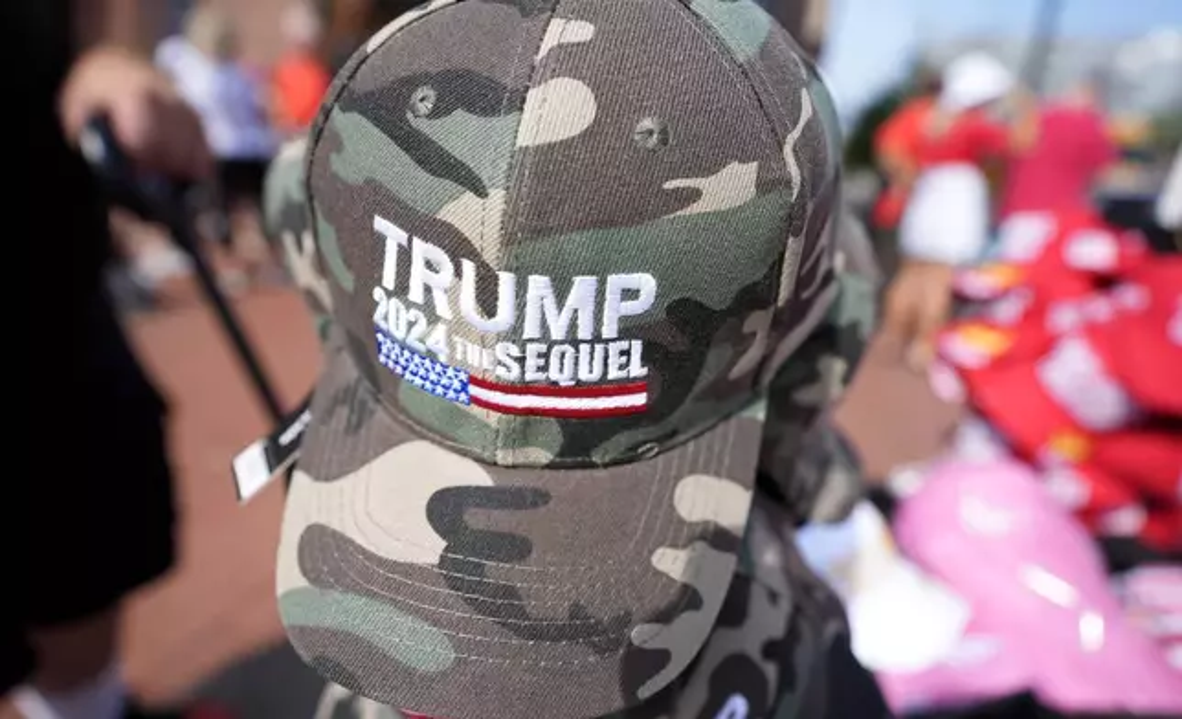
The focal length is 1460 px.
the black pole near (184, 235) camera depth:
2.1 meters
